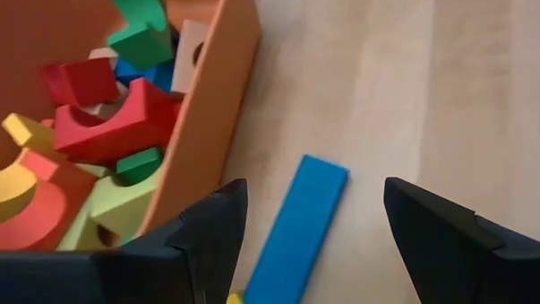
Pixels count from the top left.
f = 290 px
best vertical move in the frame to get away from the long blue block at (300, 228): up
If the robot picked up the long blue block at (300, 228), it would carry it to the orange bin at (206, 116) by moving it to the left in the frame.
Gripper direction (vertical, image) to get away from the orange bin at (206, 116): down.
